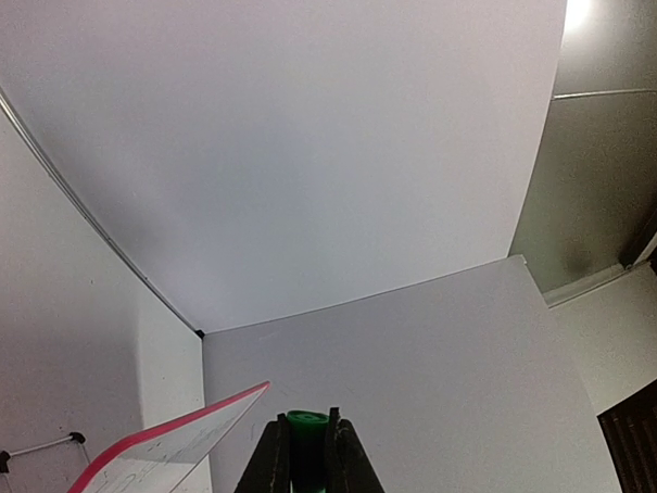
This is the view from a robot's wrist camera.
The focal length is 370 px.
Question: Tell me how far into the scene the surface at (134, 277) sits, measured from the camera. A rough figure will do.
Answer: 68cm

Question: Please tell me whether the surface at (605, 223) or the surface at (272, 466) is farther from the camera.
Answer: The surface at (605, 223)

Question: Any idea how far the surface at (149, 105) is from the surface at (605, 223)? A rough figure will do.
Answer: 149cm

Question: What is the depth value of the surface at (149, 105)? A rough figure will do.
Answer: 47cm

